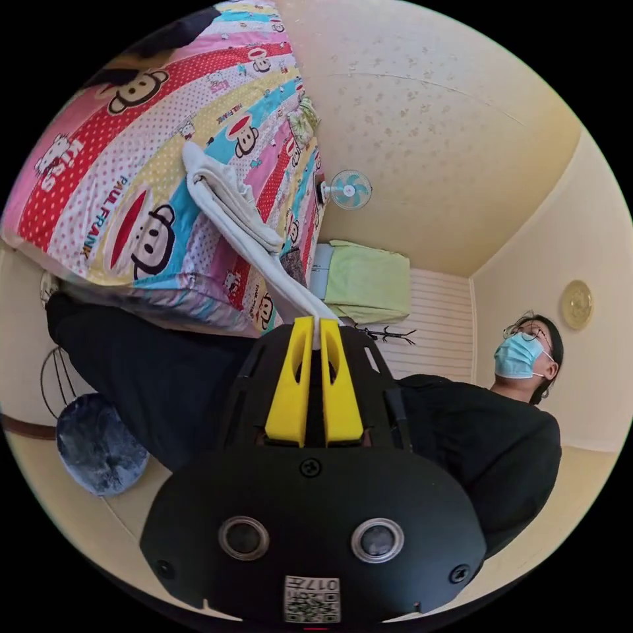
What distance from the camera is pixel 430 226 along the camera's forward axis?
1798 mm

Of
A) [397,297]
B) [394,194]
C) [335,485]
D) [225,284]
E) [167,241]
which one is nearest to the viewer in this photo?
[335,485]

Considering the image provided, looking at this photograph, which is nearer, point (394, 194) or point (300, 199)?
point (300, 199)

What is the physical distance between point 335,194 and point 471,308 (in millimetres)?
2693

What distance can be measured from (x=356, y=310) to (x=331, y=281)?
483 mm

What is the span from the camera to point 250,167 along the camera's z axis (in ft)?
1.77

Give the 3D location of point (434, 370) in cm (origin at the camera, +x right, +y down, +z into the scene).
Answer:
(163.4, 66.7, 227.4)

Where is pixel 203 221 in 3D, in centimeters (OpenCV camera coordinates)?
(-30.8, -27.1, 40.2)

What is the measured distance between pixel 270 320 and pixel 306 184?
3.289ft

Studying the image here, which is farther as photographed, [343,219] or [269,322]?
[343,219]

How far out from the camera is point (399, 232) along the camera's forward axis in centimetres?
205.0

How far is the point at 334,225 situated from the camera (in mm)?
2155

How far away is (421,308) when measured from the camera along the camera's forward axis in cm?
248.2

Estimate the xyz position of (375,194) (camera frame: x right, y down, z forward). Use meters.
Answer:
(0.587, -1.302, 1.585)

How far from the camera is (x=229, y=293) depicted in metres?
0.56

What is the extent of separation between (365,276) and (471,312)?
1.91 m

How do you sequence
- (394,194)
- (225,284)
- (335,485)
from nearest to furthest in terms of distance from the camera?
1. (335,485)
2. (225,284)
3. (394,194)

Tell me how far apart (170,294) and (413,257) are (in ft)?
9.47

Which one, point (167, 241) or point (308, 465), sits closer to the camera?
point (308, 465)

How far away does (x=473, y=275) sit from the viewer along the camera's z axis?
2.42 meters

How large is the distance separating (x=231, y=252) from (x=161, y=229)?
26.3 cm

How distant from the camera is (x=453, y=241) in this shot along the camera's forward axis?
1.89 m

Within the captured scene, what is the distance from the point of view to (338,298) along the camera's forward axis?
2262mm
